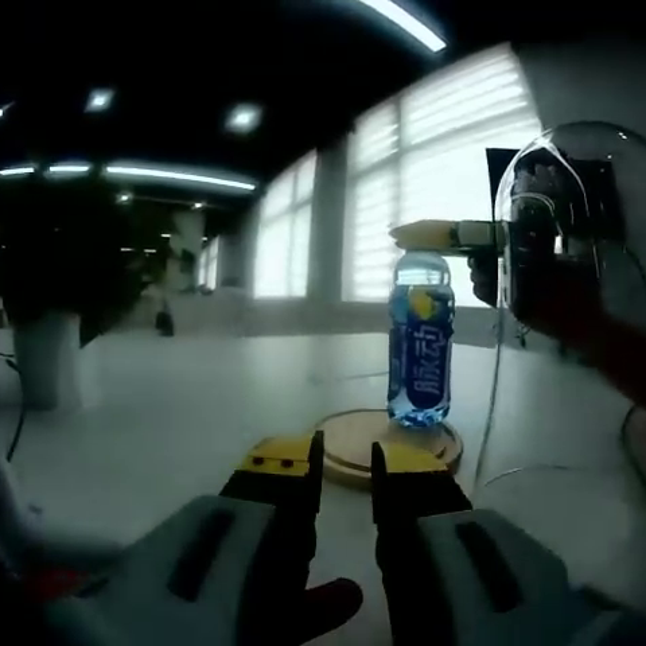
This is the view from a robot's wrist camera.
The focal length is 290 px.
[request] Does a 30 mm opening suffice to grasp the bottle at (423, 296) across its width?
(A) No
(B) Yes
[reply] A
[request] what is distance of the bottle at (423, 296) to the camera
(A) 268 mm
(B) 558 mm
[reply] A
